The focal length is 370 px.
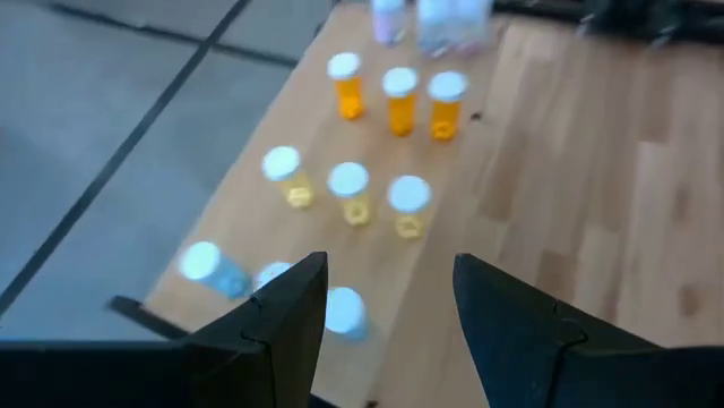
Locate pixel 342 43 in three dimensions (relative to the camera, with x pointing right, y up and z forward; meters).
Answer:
(-0.025, 0.180, 0.404)

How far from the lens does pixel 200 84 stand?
5.990 feet

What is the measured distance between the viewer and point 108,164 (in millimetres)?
1666

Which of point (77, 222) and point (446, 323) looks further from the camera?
point (77, 222)

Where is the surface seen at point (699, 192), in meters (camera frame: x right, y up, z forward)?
(0.402, 0.018, 0.434)

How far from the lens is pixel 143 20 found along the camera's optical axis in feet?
6.92

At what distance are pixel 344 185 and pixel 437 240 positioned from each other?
0.22 metres

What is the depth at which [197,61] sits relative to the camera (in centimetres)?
190.6

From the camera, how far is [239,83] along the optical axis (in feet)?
5.88

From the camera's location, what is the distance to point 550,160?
476 millimetres

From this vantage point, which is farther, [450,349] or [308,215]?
[450,349]

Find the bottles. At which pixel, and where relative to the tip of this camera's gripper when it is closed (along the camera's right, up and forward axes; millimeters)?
(401, 101), offset (20, 106, 191)

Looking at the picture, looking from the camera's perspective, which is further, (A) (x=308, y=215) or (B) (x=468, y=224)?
(B) (x=468, y=224)

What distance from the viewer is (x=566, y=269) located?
0.41 meters

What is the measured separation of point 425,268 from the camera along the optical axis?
0.43 meters

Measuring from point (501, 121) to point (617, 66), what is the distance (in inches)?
7.84

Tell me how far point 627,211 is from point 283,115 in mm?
414

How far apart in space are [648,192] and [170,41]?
2.30 m
